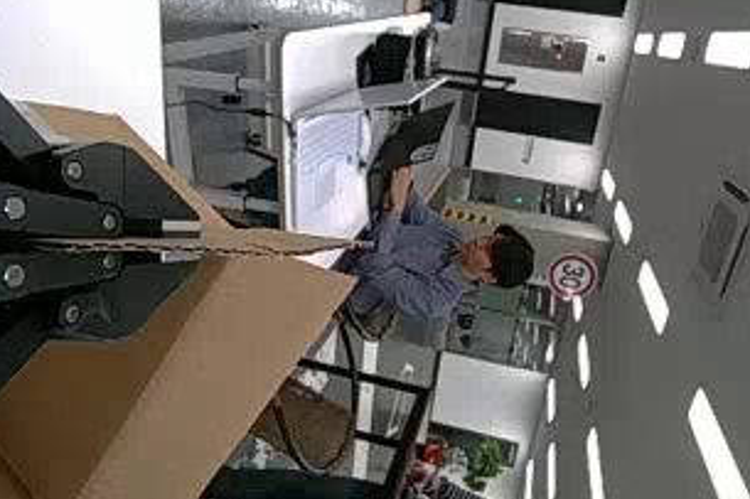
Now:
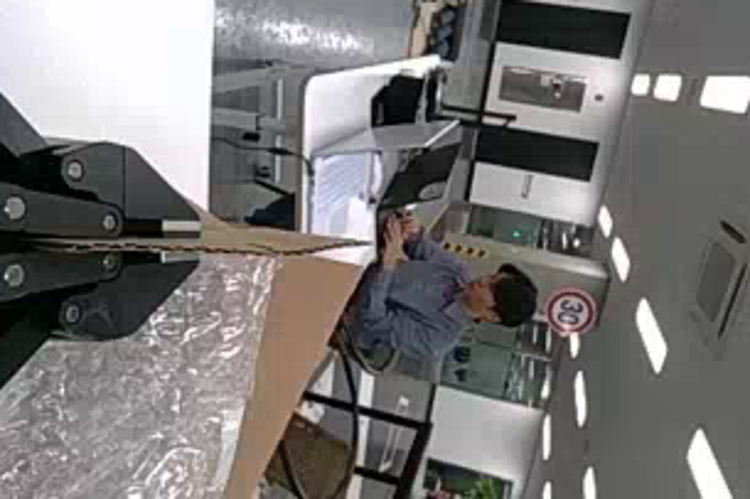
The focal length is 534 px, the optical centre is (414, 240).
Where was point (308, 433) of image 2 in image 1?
[307, 400]
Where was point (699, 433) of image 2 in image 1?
[700, 393]
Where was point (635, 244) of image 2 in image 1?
[637, 206]
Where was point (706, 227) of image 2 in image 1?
[709, 188]
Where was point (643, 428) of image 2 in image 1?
[644, 389]
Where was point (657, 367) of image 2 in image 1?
[659, 328]
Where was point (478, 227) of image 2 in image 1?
[479, 193]
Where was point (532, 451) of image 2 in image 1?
[537, 413]
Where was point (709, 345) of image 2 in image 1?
[710, 305]
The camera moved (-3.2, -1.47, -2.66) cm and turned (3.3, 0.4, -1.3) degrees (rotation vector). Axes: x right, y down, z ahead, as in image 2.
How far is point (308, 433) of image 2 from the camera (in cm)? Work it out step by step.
Same point in image 1: (307, 400)
Lens distortion: small
Without the rotation = (307, 400) rotated by (-3.3, -0.4, 1.3) degrees = (297, 432)
Shift in x = 297 - 308 = -11 px
Pixels from centre = 297 - 414 = -117 px
Depth = (focal length × move right - pixels from centre × move ahead) / shift = (534 × (-3.2) - (-117) × (-2.66)) / (-11) = (-1708.8 - 311.22) / (-11) = -2020.02 / (-11) = 183.6 cm
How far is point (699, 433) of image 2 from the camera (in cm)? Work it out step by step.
Same point in image 1: (700, 393)
Lens distortion: small
Without the rotation = (700, 393) rotated by (-3.3, -0.4, 1.3) degrees = (697, 433)
Shift in x = 697 - 699 = -2 px, too small to triangulate
Estimated depth ≈ 379.6 cm
